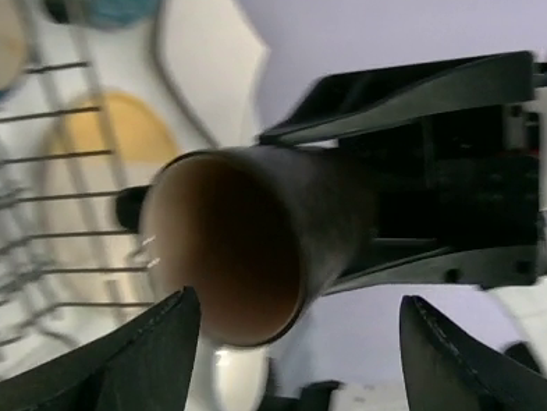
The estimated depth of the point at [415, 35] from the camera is 30.1 inches.
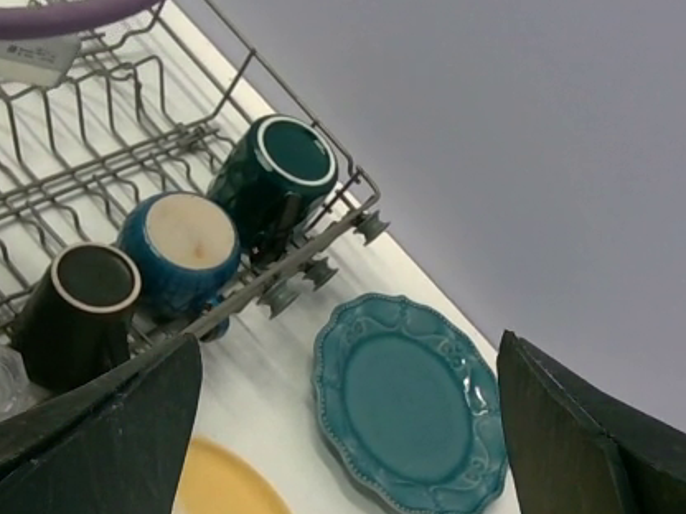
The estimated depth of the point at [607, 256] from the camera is 22.2 inches.
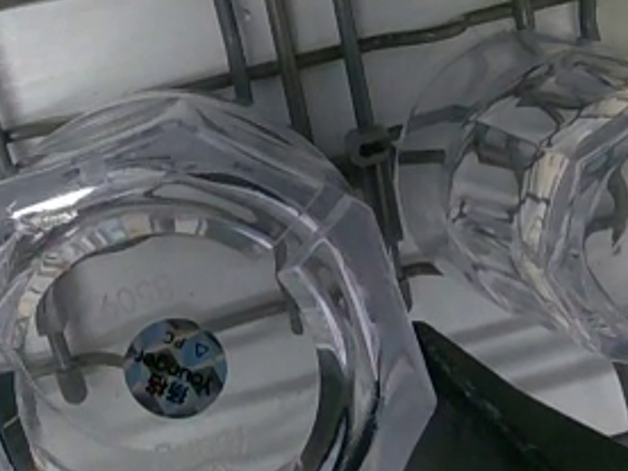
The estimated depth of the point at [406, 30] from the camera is 8.3 inches.
